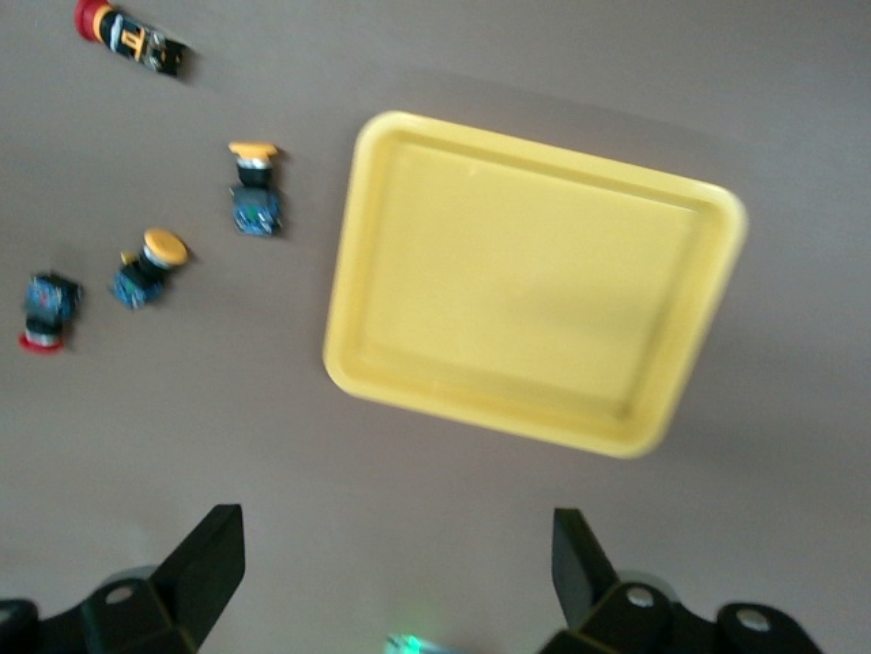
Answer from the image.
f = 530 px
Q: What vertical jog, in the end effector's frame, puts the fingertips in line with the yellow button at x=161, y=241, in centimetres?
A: Up 10.3 centimeters.
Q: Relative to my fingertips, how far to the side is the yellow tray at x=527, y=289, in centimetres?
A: Right 9.8 centimeters.
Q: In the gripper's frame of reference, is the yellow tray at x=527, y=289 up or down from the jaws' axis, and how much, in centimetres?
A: Up 5.8 centimeters.
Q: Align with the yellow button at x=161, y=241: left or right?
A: Left.
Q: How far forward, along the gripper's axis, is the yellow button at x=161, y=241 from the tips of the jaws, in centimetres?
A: 35.1 centimeters.
